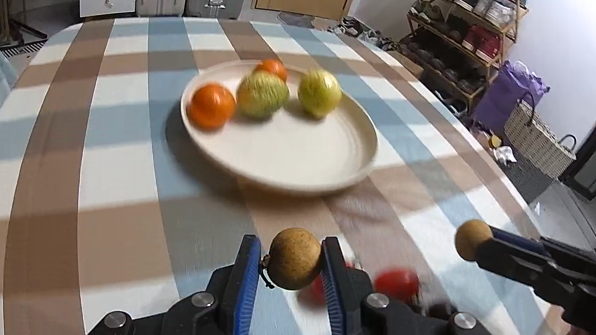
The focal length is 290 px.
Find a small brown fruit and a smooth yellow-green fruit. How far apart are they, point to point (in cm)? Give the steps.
Small brown fruit: at (293, 266), depth ≈ 11.1 cm
Smooth yellow-green fruit: at (320, 93), depth ≈ 29.7 cm
Difference in the image plane ≈ 12.1 cm
Depth difference = 29.7 - 11.1 = 18.6 cm
Total distance = sqrt(difference in the image plane^2 + depth difference^2) = sqrt(12.1^2 + 18.6^2) = 22.2 cm
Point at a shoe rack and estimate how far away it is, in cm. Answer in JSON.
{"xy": [506, 33], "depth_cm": 115.4}
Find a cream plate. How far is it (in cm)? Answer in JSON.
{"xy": [293, 153], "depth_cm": 27.5}
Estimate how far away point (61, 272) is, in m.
0.14
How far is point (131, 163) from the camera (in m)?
0.22
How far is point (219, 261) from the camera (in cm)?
18.3
